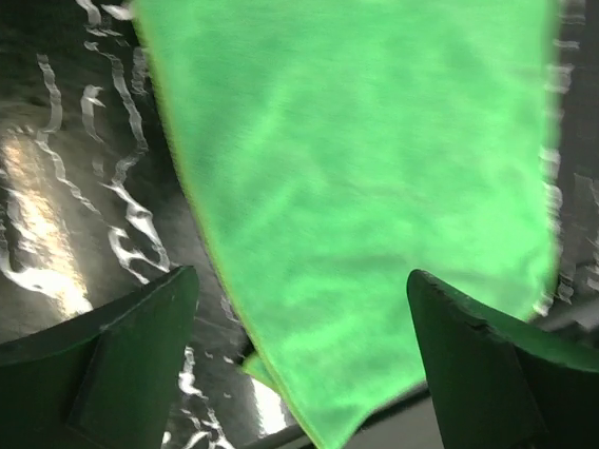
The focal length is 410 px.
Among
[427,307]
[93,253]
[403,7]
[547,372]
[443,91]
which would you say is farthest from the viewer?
[443,91]

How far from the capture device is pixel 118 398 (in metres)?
0.09

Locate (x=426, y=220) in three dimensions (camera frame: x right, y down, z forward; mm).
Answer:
(99, -3, 318)

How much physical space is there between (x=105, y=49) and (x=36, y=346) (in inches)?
7.18

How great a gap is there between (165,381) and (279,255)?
0.16 meters

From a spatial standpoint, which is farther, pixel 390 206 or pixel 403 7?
pixel 390 206

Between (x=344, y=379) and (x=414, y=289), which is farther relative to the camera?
(x=344, y=379)

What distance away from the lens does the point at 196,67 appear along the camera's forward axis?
0.743 feet

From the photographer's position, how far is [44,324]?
9.25 inches

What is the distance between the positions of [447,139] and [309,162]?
0.12 m

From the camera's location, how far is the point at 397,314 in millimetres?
322

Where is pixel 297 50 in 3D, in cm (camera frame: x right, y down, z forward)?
(-0.1, -10.4, 24.4)

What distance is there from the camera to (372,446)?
0.37m

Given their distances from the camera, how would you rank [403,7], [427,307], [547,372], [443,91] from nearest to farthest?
[547,372] → [427,307] → [403,7] → [443,91]

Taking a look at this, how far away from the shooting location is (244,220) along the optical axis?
0.850ft

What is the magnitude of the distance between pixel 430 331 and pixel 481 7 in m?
0.27

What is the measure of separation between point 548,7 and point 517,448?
355 millimetres

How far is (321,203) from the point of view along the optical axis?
27.6 centimetres

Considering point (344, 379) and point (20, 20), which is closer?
point (20, 20)

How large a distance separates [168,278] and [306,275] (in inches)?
6.58

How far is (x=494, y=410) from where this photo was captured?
3.15 inches

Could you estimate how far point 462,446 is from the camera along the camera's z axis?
9.7 centimetres

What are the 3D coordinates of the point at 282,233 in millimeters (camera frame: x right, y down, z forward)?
(-11, 6, 271)
